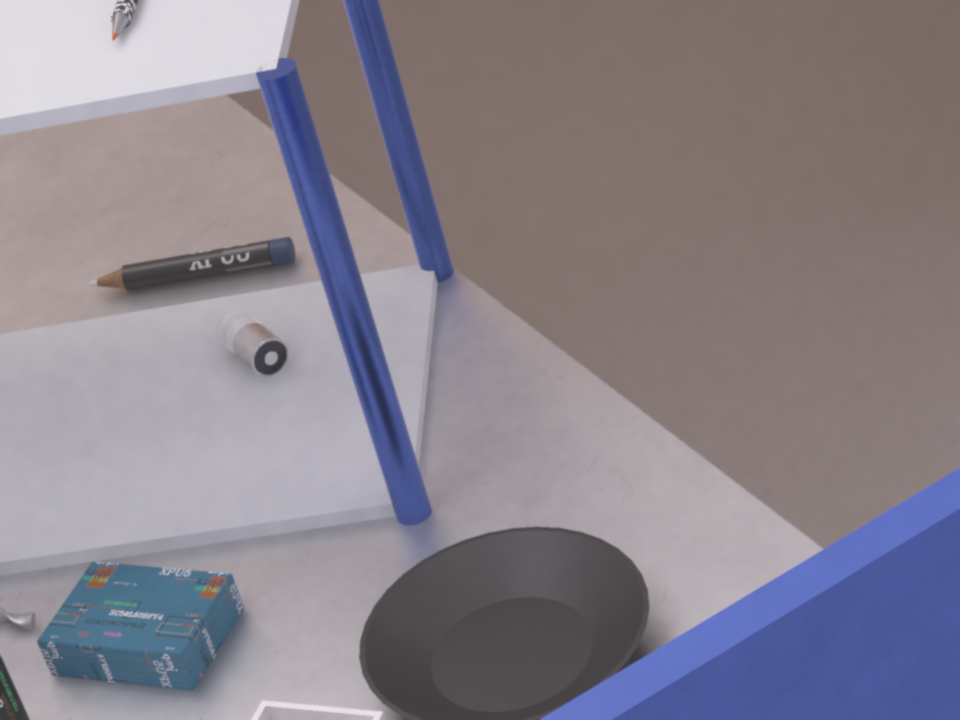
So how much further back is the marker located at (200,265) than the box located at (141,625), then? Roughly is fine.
32 centimetres
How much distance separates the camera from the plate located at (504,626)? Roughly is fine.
133 centimetres
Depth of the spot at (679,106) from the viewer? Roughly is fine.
313 centimetres
